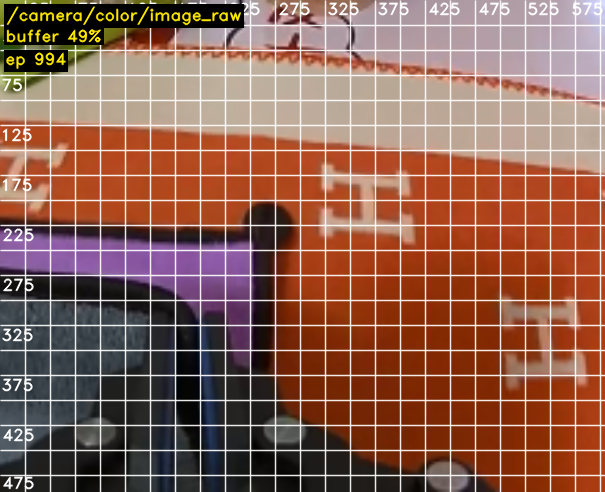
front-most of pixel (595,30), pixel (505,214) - pixel (505,214)
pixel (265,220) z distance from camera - 0.23 metres
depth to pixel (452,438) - 0.20 metres
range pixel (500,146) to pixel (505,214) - 0.05 metres
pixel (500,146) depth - 0.29 metres
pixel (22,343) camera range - 0.13 metres
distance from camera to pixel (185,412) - 0.12 metres
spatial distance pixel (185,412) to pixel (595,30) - 0.48 metres
